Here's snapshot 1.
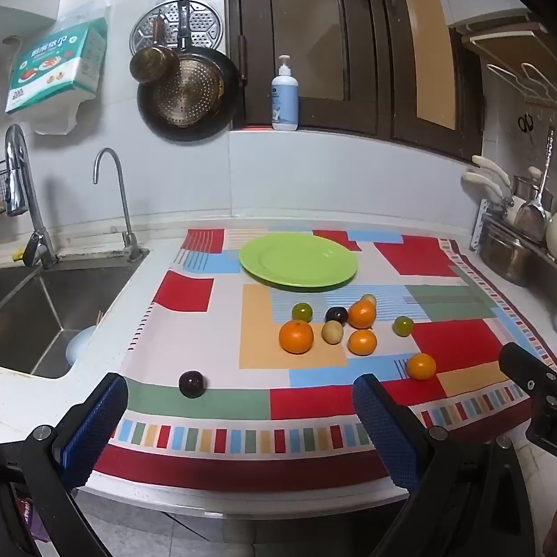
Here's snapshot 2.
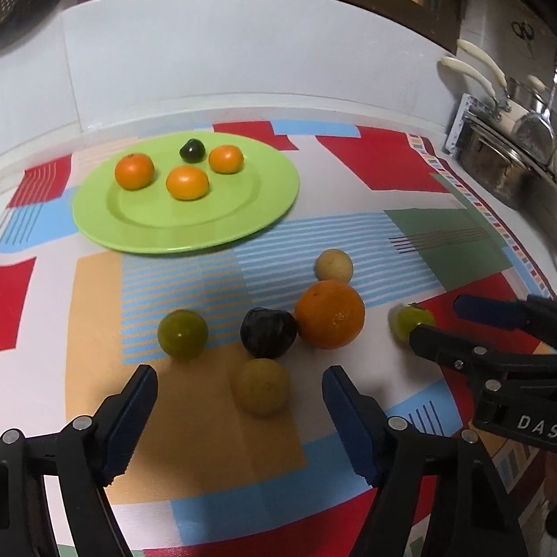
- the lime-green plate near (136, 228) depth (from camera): 0.199 m
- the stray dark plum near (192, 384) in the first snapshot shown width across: 0.029 m
